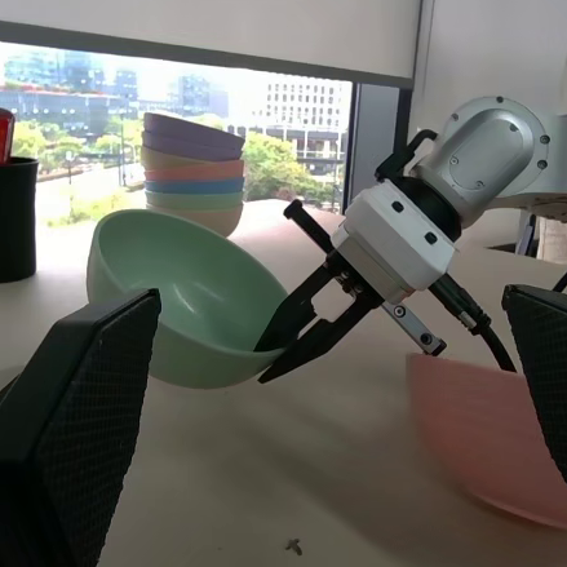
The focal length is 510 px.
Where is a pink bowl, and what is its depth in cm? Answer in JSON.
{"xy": [227, 169], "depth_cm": 65.0}
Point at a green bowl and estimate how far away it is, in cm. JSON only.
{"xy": [222, 296], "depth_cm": 34.8}
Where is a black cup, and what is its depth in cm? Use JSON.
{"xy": [0, 212], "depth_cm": 49.4}
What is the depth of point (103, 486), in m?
0.07
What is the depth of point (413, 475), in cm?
26.5
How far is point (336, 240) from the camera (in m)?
0.26
